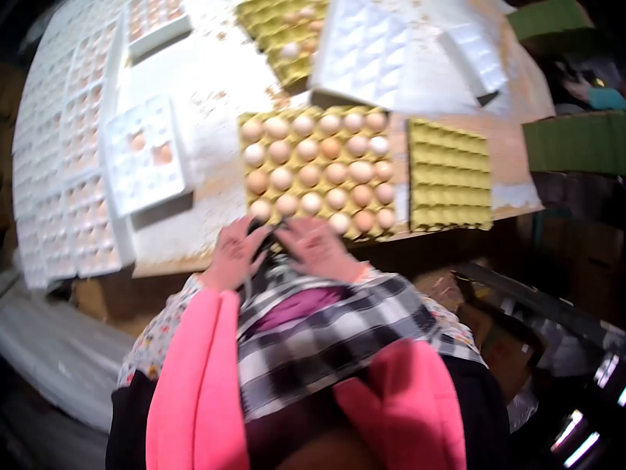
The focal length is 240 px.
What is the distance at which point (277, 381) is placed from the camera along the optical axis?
0.506 feet

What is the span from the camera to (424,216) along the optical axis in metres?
0.548

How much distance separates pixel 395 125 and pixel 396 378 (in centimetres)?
55.6

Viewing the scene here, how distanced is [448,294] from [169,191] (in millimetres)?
1775

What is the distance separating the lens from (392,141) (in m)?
0.541

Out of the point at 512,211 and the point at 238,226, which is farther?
the point at 512,211

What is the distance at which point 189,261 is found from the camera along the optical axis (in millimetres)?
508

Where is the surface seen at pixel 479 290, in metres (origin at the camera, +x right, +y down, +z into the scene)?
(1.358, 0.455, 1.580)

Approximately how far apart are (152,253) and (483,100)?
1.077m

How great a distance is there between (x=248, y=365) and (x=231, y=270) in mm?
202

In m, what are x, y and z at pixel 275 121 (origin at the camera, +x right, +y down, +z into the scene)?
(-0.069, -0.214, 0.413)

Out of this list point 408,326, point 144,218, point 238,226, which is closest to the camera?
point 408,326

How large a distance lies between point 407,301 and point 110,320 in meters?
1.946

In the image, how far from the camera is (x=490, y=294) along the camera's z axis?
155.6 centimetres

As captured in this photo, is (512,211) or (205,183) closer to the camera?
(205,183)

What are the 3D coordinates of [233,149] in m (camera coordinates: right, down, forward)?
(-0.172, -0.187, 0.484)

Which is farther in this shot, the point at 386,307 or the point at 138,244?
the point at 138,244

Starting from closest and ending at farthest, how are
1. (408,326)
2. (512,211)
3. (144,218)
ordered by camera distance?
(408,326)
(144,218)
(512,211)

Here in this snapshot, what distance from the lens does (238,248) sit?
13.96 inches

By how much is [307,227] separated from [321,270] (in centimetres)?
7.7

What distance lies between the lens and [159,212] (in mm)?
476

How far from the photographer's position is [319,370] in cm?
16.6

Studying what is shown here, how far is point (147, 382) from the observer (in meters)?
0.177
